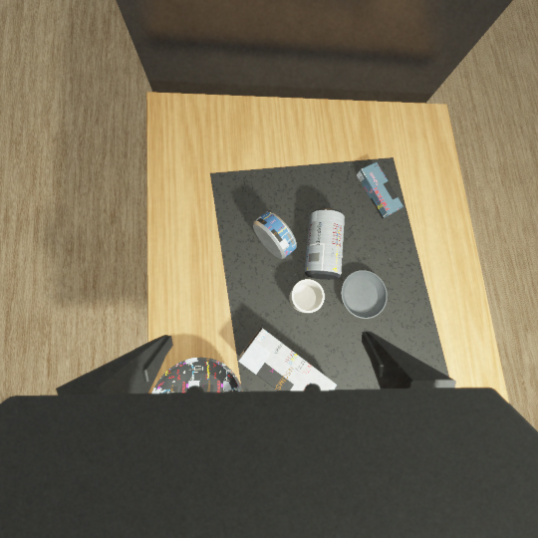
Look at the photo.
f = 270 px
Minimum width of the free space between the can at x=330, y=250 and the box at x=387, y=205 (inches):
4
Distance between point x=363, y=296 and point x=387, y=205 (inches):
8
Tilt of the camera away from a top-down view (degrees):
11
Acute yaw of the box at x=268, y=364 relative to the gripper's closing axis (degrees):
38
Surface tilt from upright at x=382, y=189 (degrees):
90
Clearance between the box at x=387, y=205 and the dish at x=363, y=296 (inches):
5
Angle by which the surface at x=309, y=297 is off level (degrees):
2
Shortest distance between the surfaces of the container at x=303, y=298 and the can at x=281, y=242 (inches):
2
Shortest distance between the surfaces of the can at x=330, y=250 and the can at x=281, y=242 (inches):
1
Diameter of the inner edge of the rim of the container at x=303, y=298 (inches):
2
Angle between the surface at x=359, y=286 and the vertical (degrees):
90
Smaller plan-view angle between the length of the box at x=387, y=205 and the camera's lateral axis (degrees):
62
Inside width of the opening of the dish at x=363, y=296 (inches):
3
